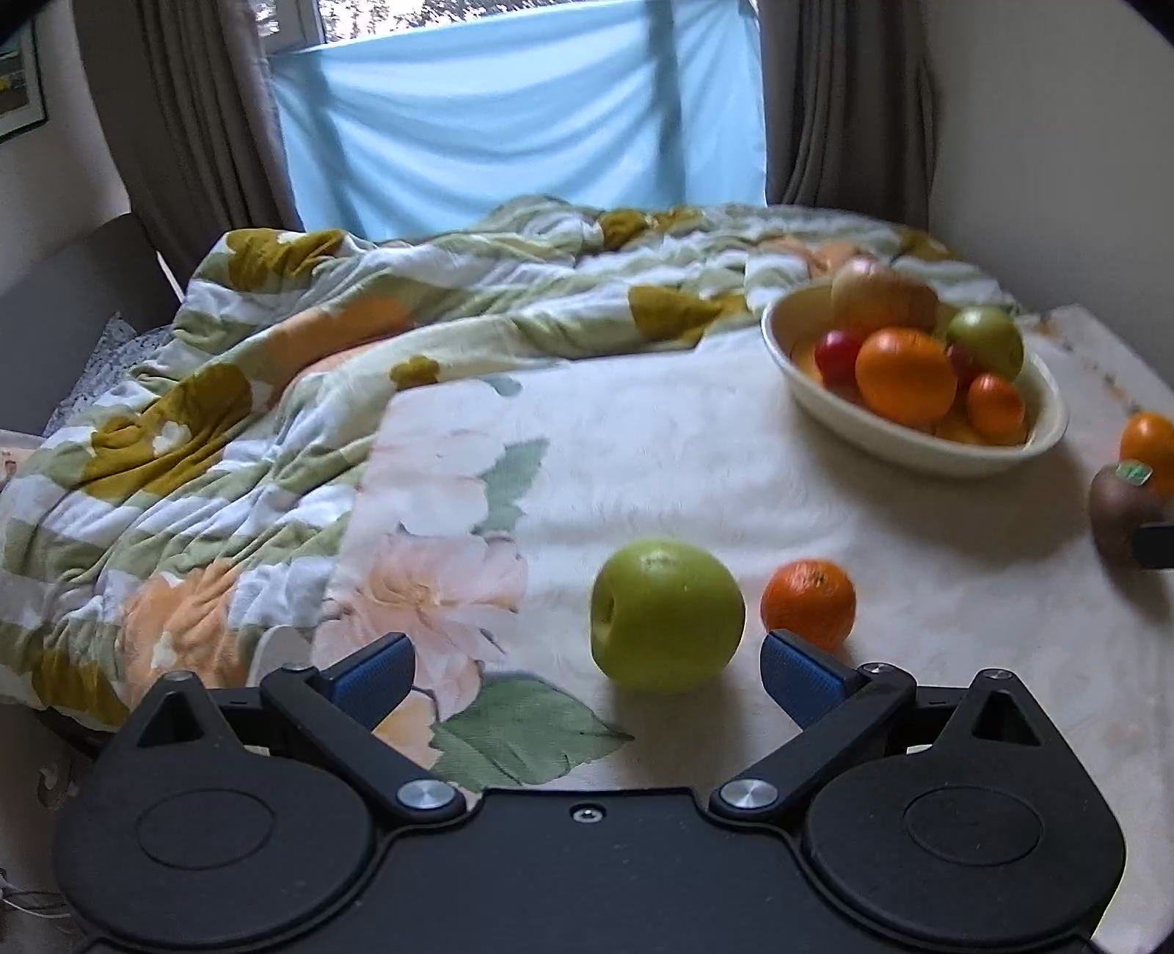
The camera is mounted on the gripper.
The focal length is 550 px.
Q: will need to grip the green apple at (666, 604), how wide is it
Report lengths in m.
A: approx. 0.049 meters
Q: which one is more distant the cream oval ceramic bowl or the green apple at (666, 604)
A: the cream oval ceramic bowl
